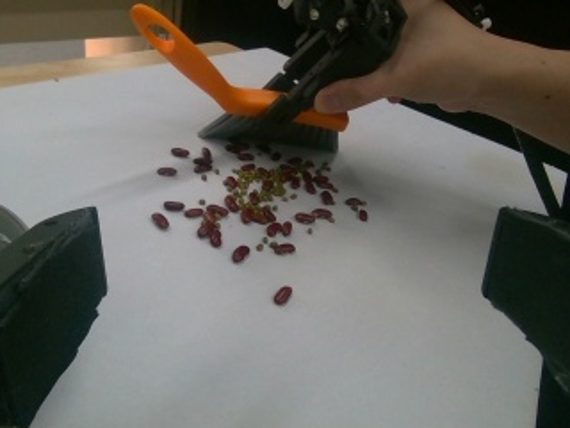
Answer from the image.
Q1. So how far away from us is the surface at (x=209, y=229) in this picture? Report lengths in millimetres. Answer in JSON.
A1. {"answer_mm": 269}

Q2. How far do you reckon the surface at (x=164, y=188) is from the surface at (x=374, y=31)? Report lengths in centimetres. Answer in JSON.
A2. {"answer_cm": 18.8}

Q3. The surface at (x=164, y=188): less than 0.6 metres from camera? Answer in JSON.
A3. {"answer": true}

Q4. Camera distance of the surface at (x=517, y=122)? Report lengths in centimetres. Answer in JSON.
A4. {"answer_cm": 30.4}

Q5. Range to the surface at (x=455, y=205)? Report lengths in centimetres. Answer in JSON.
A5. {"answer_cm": 39.0}

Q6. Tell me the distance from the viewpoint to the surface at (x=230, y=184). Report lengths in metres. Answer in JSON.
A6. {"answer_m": 0.321}

